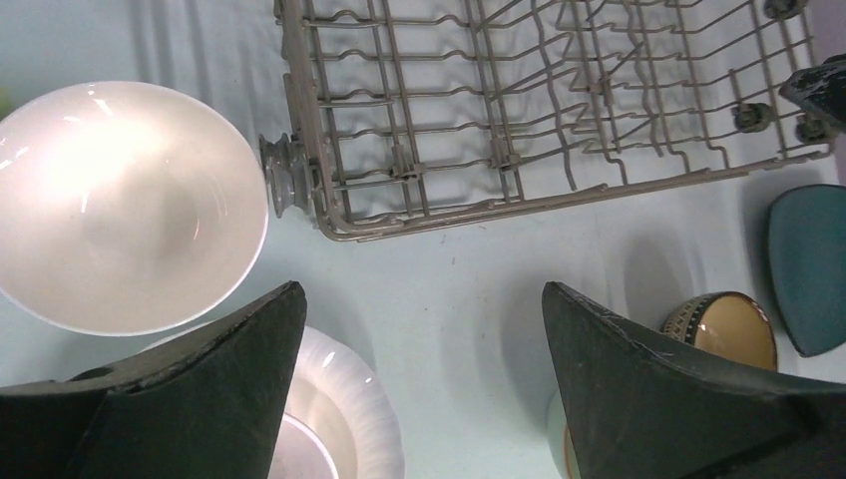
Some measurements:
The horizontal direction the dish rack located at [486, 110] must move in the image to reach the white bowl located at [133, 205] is left.
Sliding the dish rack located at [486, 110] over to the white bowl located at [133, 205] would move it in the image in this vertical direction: down.
